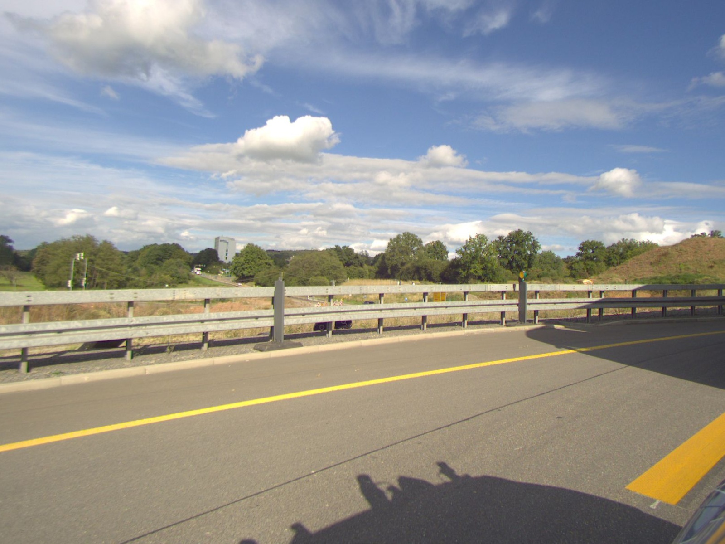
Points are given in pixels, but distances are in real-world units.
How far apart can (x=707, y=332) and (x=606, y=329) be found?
2316 mm

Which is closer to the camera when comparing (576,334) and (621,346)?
(621,346)

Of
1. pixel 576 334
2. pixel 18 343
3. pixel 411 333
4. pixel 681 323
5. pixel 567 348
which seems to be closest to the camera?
pixel 18 343

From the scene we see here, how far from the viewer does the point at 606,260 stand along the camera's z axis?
17.2m

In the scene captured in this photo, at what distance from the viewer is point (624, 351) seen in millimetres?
8301

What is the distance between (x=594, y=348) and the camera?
864 centimetres

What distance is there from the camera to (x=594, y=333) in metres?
10.9

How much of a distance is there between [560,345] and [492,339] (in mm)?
1350

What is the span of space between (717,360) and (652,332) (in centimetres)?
367

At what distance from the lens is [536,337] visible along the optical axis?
33.2 feet

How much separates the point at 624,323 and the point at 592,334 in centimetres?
338

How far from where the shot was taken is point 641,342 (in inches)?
369

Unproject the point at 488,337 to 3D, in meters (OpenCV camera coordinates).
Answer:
(2.83, 1.40, 10.03)

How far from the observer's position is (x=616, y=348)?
863 cm

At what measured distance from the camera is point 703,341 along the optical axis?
9.65 meters

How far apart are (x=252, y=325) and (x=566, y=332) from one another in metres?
7.52

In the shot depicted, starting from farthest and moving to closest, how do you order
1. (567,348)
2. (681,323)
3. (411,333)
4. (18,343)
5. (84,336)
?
(681,323), (411,333), (567,348), (84,336), (18,343)

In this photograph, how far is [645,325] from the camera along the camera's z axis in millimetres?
12526

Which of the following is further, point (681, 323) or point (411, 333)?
point (681, 323)

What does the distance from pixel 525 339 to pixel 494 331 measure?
134cm

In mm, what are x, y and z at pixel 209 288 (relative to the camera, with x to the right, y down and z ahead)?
(-2653, 266, 7830)

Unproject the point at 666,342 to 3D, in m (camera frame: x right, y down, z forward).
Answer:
(6.41, 1.42, 9.43)

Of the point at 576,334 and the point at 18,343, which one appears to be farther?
the point at 576,334
